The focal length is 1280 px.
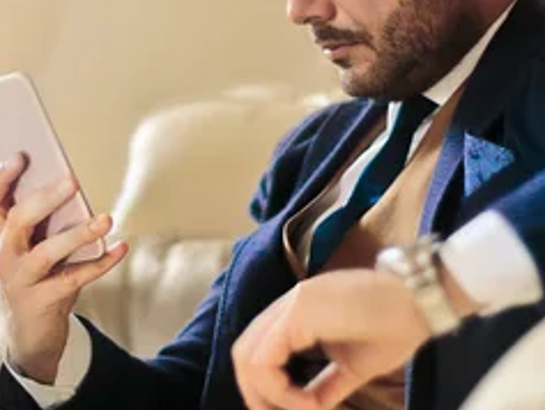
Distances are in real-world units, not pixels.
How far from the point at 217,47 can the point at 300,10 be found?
91 cm

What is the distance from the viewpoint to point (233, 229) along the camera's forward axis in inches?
62.0

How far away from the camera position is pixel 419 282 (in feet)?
2.45

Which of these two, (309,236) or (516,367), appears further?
(309,236)

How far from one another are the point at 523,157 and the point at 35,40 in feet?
4.43

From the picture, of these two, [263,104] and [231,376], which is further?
[263,104]

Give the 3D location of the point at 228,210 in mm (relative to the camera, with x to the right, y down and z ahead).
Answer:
(-54, 7, 1576)

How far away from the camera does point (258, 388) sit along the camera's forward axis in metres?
0.80

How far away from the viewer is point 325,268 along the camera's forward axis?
108 centimetres

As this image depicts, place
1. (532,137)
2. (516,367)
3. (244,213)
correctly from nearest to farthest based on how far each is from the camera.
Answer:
(516,367) → (532,137) → (244,213)

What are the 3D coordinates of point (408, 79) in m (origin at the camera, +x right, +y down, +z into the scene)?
(0.11, -0.11, 1.08)

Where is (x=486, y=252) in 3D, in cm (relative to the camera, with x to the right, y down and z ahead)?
(12, 3, 74)

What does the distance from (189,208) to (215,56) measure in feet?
1.61

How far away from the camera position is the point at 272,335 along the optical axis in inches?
30.8

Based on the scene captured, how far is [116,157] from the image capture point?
2.09 metres

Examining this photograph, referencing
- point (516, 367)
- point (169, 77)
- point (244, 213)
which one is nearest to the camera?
point (516, 367)

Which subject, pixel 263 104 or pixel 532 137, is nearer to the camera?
pixel 532 137

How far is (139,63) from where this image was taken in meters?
2.10

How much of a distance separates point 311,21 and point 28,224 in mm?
301

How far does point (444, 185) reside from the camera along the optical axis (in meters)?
0.98

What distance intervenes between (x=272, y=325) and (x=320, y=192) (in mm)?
370

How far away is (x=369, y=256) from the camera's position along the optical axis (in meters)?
1.06

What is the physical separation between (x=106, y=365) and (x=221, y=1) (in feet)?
3.31
